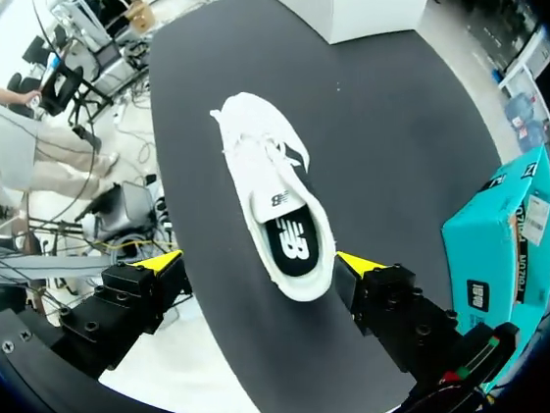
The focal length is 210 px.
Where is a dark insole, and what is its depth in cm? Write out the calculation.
Position in the image: (292, 235)
Endpoints: (271, 251), (317, 236)
Apparent size = √((317 − 271)² + (251 − 236)²) = 48 px
Physical size ≈ 5.3 cm
Distance from the camera = focal length × physical size ÷ apparent size = 210 × 5.3 ÷ 48 = 23.2 cm
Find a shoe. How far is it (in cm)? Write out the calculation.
Position in the image: (266, 154)
Endpoints: (242, 208), (308, 186)
Apparent size = √((308 − 242)² + (208 − 186)²) = 70 px
Physical size ≈ 7.4 cm
Distance from the camera = focal length × physical size ÷ apparent size = 210 × 7.4 ÷ 70 = 22.2 cm
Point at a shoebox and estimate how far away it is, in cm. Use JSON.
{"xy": [347, 14], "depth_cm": 26.8}
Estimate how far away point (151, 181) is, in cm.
116.3
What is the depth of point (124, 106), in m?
1.440
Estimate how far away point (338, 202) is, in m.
0.283
